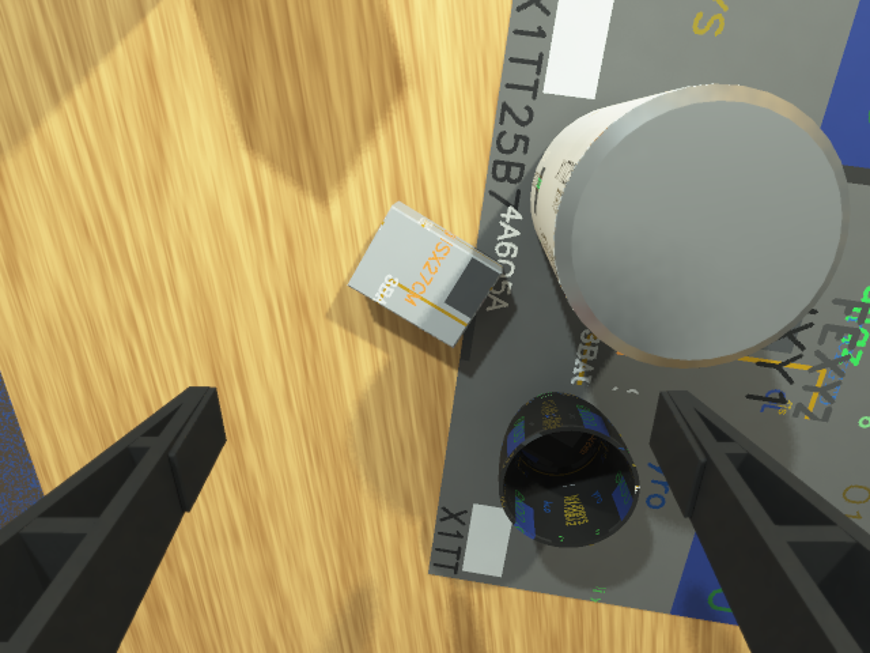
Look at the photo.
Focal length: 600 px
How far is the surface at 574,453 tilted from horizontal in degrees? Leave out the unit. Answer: 1
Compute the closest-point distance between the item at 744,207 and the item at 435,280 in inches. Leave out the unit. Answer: 0.8
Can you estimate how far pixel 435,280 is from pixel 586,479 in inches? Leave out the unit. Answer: 4.7
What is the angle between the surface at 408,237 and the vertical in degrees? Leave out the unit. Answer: 90
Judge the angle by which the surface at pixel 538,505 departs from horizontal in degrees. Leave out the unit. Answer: 84
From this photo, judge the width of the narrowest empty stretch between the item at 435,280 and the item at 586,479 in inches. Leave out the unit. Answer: 1.6
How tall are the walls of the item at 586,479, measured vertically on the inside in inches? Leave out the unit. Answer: 1.9
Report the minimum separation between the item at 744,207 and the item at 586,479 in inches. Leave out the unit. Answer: 1.9
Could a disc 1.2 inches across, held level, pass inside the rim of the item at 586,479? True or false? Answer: true
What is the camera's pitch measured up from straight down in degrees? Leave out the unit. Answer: 18
